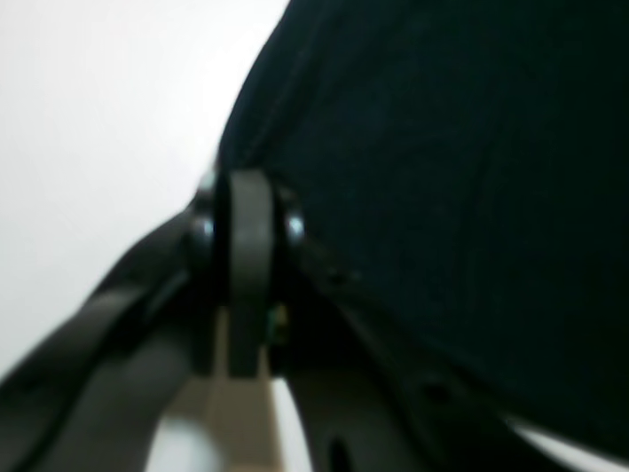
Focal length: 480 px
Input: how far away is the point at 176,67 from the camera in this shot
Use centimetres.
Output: 13.2 cm
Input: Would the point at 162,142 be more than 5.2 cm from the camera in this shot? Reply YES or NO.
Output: YES
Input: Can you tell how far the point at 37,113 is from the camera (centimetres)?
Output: 11.9 cm
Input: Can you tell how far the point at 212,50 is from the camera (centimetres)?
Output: 13.6 cm
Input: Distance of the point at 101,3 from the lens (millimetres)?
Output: 132 mm
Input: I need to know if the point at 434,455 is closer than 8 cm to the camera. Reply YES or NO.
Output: YES
